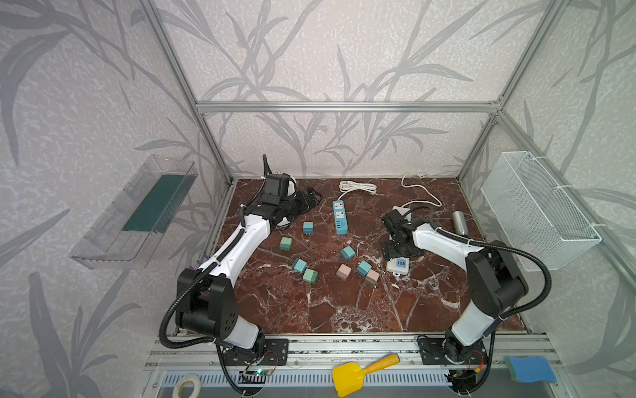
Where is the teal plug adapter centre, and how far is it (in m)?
(348, 252), 0.959 m
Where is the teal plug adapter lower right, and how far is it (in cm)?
(364, 267), 91.8 cm
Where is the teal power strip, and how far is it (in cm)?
(339, 212), 107.5 cm
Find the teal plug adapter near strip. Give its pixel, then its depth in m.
(308, 228), 1.032 m
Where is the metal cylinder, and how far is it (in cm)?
(461, 226), 102.7 cm
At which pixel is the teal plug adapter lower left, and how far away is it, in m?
(300, 265), 0.925 m
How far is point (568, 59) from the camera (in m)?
0.714
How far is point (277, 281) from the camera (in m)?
0.908
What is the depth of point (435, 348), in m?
0.759
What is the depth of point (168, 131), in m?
0.849
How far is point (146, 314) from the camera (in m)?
0.747
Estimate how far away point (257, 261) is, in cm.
96.3
